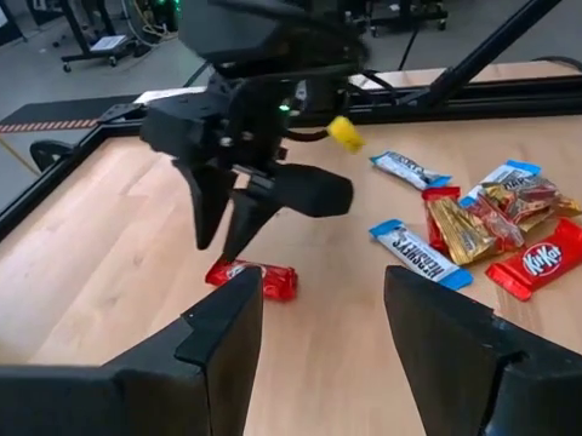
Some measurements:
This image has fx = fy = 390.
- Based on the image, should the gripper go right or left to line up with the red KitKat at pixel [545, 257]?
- right
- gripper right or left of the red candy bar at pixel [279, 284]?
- right
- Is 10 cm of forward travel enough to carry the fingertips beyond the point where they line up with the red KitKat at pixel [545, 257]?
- no
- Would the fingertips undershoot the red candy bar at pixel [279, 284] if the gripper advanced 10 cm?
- yes
